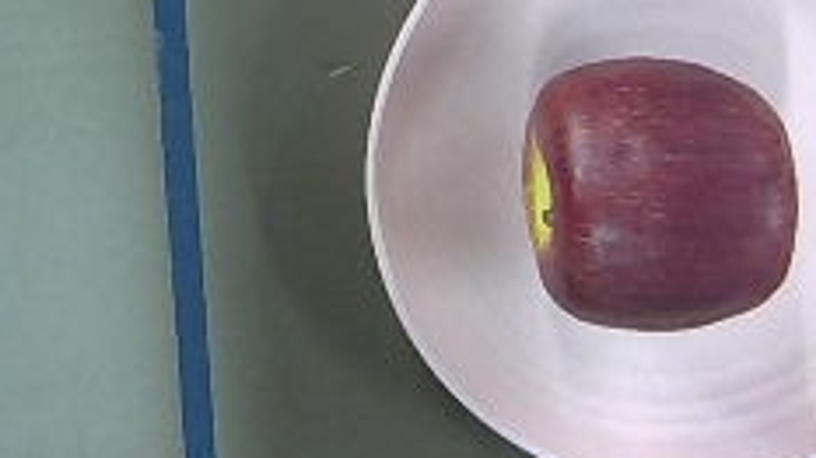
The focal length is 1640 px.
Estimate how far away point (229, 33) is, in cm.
50.0
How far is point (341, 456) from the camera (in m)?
0.518
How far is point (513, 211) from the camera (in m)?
0.505
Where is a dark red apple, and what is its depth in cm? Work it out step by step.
Location: (660, 166)
Endpoints: (527, 195), (796, 195)
Apparent span = 796 - 527 = 269 px
True span ≈ 7.1 cm
Distance = focal length × true span / apparent span = 1640 × 7.1 / 269 = 43.3 cm
